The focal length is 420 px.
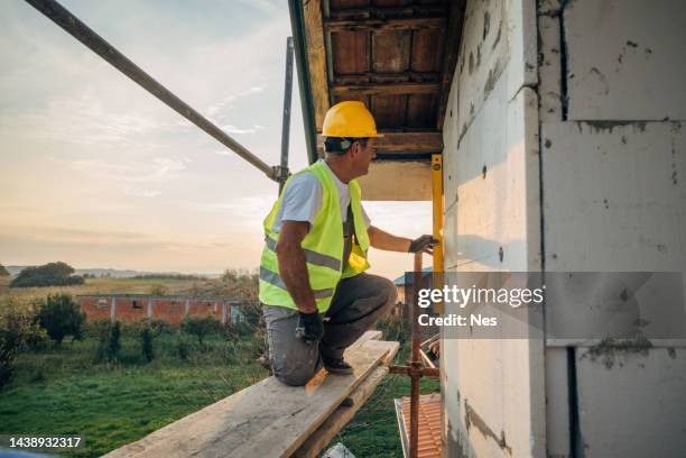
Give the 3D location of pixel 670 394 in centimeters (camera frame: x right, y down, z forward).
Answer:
(126, 63, 161)

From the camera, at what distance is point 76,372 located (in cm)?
3170

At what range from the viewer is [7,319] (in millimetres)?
30609

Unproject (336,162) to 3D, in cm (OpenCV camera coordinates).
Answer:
(-5, -51, 320)

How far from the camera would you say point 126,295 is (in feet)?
148

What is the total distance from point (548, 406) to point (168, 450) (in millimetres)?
1539

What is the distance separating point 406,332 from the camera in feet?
93.5

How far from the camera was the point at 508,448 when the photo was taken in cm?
192

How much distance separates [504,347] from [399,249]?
2.00 meters

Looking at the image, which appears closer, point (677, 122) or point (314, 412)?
point (677, 122)

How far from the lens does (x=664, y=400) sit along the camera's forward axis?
161 cm

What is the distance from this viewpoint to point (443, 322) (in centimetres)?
387

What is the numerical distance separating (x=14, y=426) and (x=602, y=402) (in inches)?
1294

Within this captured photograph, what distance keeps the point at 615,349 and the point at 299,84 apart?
10.5 feet

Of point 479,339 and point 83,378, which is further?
point 83,378

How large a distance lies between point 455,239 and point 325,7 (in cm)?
207

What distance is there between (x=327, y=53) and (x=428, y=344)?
19.1 ft

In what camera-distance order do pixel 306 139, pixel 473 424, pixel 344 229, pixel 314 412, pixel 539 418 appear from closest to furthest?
pixel 539 418
pixel 314 412
pixel 473 424
pixel 344 229
pixel 306 139

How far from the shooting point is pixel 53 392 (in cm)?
2852

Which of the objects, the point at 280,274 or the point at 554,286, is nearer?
the point at 554,286

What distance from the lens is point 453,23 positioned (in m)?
3.17

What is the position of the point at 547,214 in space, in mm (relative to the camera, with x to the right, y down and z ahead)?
(833, -57, 1713)

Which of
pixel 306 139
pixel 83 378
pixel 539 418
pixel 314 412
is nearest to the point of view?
pixel 539 418
